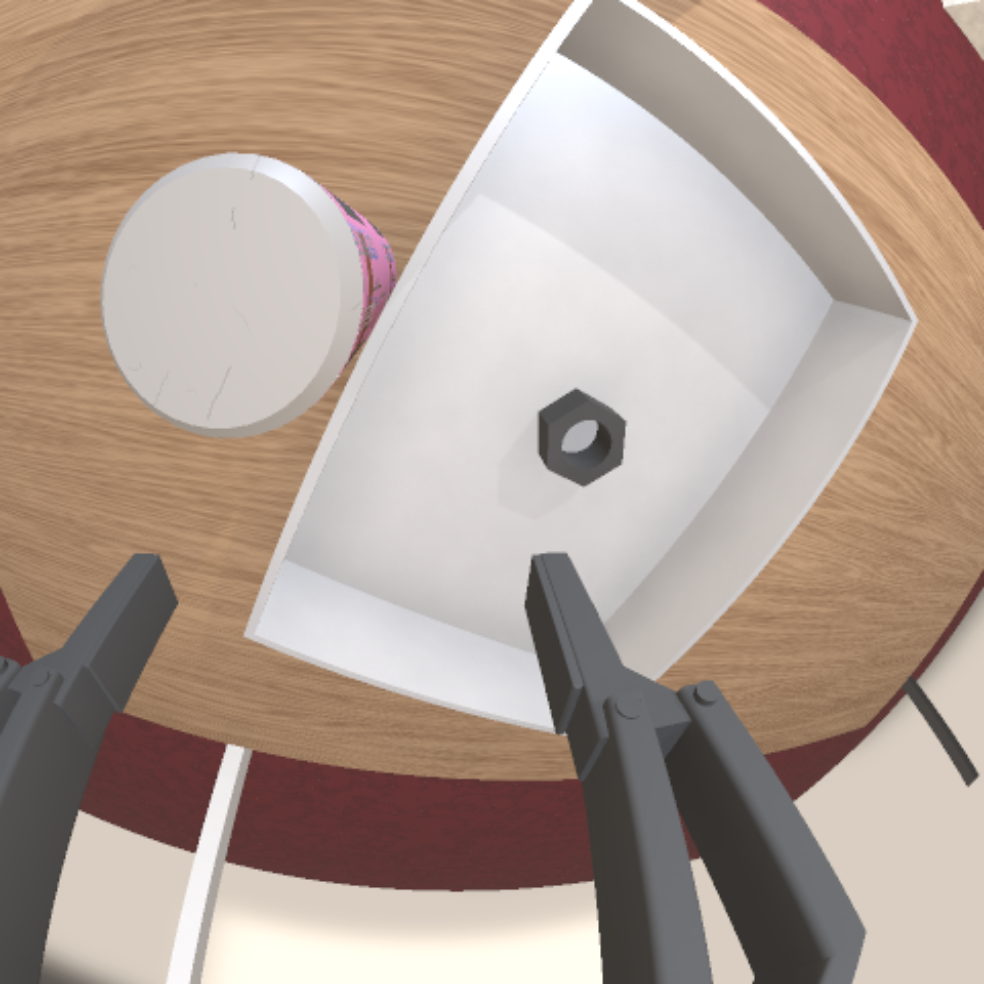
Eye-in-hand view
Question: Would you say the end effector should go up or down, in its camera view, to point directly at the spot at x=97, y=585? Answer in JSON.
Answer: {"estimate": "down"}

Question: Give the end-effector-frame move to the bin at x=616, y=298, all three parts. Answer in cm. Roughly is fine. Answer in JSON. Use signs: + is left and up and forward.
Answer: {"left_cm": -11, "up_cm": 6, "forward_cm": 13}

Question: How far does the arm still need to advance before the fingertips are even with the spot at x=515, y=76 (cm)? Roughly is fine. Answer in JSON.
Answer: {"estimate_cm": 13}

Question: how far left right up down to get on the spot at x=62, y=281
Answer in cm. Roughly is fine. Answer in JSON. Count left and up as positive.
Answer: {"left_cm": 18, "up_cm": 9}

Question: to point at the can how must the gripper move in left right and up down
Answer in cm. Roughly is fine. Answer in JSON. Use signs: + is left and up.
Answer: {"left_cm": 2, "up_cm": 7}

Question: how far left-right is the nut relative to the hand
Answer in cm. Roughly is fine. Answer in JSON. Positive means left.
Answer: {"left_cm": -11}

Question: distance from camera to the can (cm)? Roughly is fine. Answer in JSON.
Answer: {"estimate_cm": 8}

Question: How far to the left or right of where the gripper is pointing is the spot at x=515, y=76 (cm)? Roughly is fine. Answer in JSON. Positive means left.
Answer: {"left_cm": -6}

